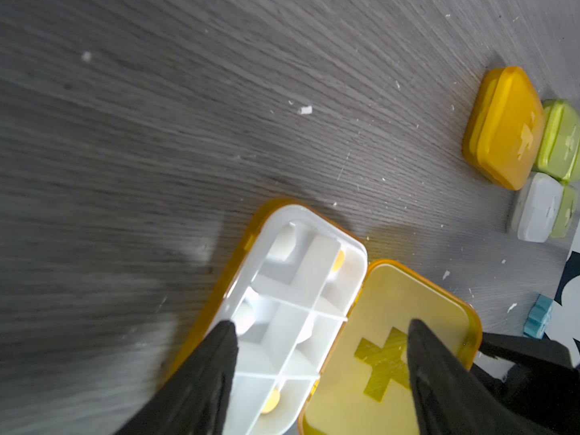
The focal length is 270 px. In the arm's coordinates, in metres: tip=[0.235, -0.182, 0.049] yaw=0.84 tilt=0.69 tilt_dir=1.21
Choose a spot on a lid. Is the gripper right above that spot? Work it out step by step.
Lid: pixel (555, 157)
Going straight down, the gripper lands at: (289, 312)
Gap right in the picture ≈ 0.323 m
Gap up in the picture ≈ 0.030 m
Picture right, in the arm's axes = (cos(yaw), sin(yaw)) = (cos(0.84), sin(0.84)) = (0.667, 0.745)
Picture up, in the arm's axes = (-sin(yaw), cos(yaw)) = (-0.745, 0.667)
Move = gap right × picture right + gap up × picture up = 0.323 × (0.667, 0.745) + 0.030 × (-0.745, 0.667) = (0.193, 0.261) m
Goal = tip + move = (0.235, -0.182) + (0.193, 0.261) = (0.428, 0.079) m
Length of the move = √(0.193² + 0.261²) = 0.325 m
Lined up (within 0.02 m)? 0.325 ≥ 0.02, so no
